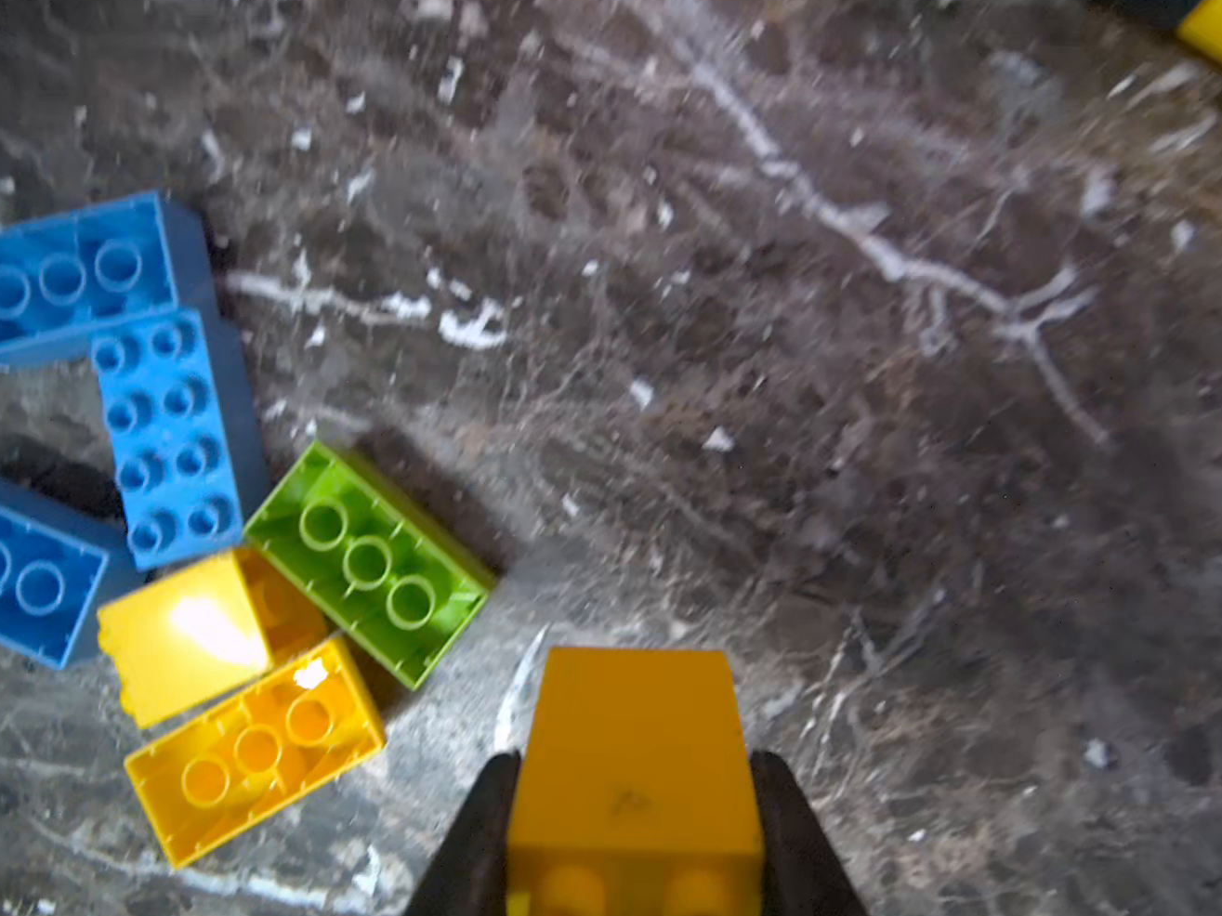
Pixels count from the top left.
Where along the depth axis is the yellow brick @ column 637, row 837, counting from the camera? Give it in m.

0.072 metres, roughly.

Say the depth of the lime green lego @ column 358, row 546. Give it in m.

The lime green lego @ column 358, row 546 sits about 0.177 metres away.

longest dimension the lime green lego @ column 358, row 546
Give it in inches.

It's about 2.6 inches long.

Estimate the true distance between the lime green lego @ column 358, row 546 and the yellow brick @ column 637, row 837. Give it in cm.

That's roughly 13.1 centimetres.

